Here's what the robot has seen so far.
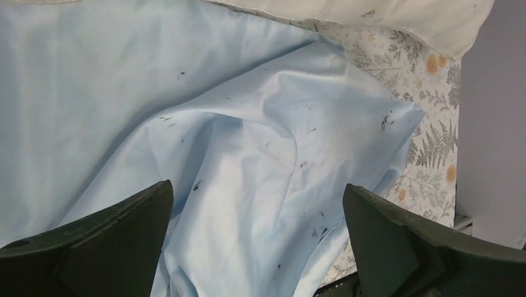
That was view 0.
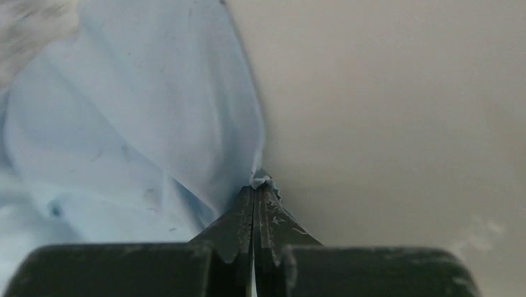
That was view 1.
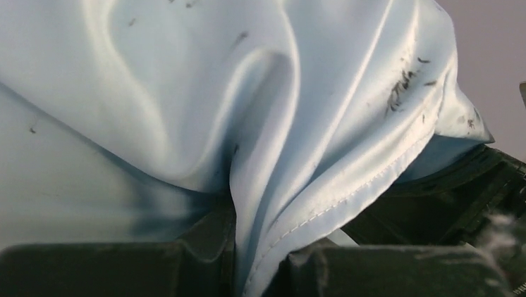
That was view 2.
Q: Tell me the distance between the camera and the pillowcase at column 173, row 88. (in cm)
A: Roughly 10.8 centimetres.
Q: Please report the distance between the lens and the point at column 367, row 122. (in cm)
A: Roughly 9.9 centimetres.
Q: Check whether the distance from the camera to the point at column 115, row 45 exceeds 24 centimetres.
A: No.
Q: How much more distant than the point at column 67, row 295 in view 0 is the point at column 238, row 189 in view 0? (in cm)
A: Roughly 25.0 centimetres.
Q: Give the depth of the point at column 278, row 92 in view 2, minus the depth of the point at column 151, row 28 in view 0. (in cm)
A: -20.3 centimetres.
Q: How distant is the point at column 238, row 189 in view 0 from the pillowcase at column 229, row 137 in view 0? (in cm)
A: Roughly 5.5 centimetres.
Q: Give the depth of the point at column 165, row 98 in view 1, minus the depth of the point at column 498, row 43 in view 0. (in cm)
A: -45.7 centimetres.
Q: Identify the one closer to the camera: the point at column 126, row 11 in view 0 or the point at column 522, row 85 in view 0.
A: The point at column 126, row 11 in view 0.
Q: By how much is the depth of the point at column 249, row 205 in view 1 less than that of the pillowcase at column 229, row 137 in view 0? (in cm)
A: 20.4 centimetres.
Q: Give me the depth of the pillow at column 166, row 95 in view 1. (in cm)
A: Roughly 16.7 centimetres.
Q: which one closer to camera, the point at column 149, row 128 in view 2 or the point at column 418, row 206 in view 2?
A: The point at column 149, row 128 in view 2.
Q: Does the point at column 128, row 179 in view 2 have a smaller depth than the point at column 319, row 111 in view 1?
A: Yes.
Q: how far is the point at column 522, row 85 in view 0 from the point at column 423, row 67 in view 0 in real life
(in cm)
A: Roughly 23.1 centimetres.
